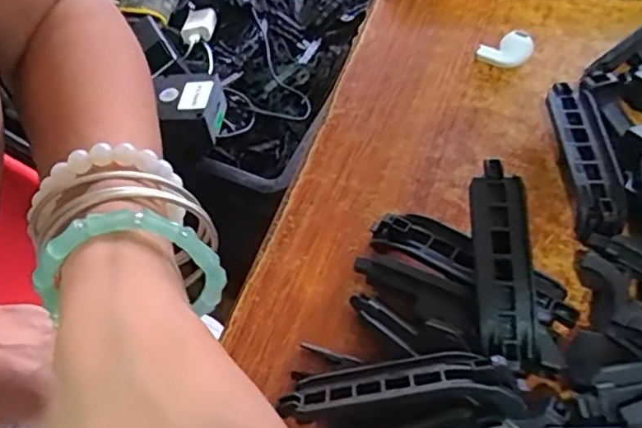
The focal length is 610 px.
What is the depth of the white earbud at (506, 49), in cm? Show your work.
Edge pixels: (476, 60), (530, 36)
Real span: about 2.9 cm
Span in the image = sqrt((530 - 476)^2 + (60 - 36)^2) = 59 px
Depth = focal length * real span / span in the image = 610 * 2.9 / 59 = 30.0 cm
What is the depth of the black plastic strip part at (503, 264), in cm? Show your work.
Edge pixels: (495, 159), (510, 363)
Real span: about 7.1 cm
Span in the image = sqrt((510 - 495)^2 + (363 - 159)^2) = 205 px
Depth = focal length * real span / span in the image = 610 * 7.1 / 205 = 21.1 cm
